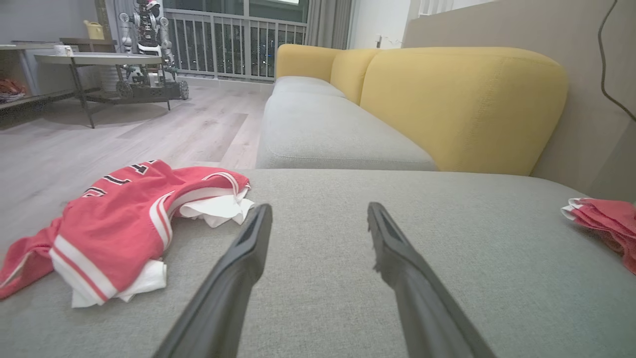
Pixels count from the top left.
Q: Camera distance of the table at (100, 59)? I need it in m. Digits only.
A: 1.57
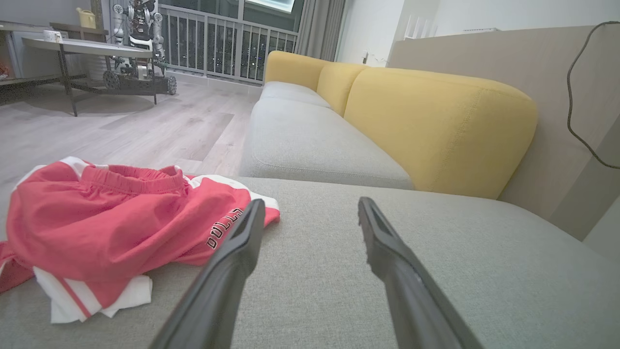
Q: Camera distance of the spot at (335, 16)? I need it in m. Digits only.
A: 3.37
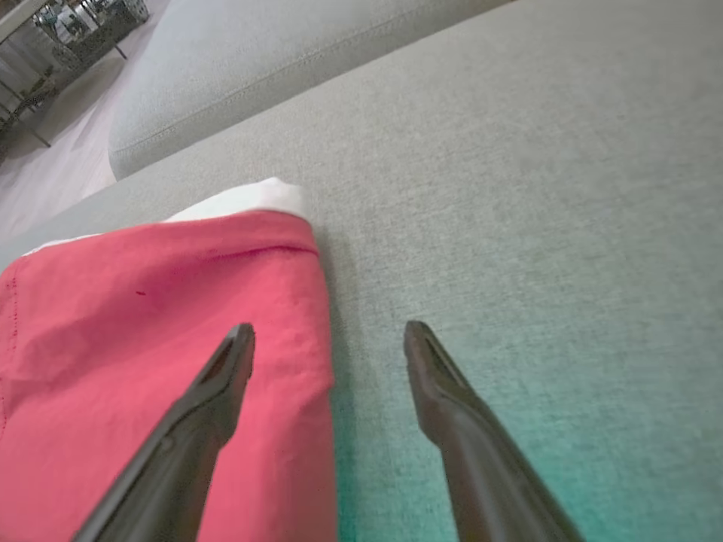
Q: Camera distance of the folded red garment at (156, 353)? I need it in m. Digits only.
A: 0.13
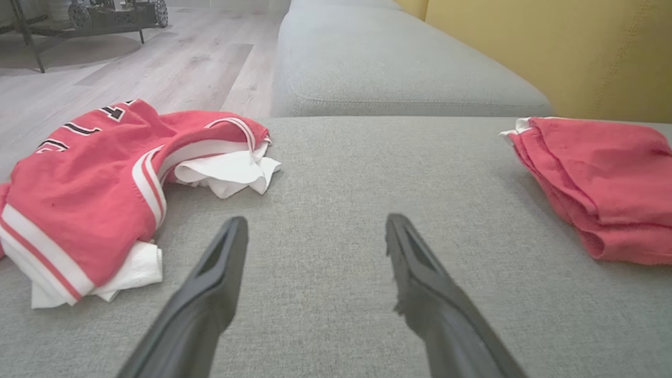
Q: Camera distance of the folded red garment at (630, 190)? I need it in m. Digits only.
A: 0.27
